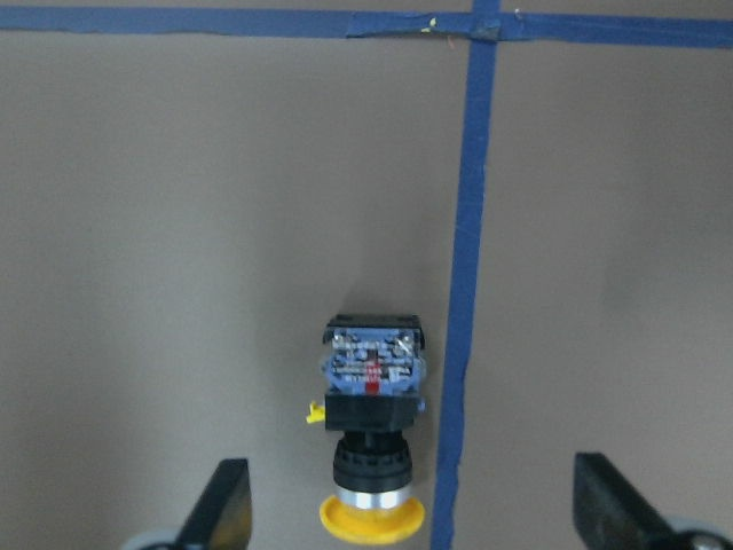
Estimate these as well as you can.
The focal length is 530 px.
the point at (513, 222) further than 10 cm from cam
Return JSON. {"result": true}
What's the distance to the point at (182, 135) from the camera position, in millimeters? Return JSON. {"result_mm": 202}
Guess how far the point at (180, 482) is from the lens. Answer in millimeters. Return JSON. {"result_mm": 220}
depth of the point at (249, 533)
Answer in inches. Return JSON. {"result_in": 5.7}
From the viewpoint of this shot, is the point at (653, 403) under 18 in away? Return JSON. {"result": true}
